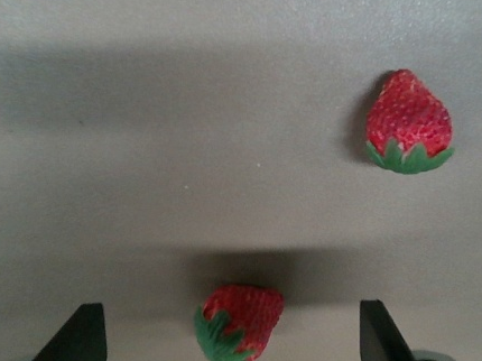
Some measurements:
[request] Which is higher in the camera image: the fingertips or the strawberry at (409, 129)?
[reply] the strawberry at (409, 129)
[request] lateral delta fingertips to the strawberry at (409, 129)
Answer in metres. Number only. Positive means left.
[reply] -0.061
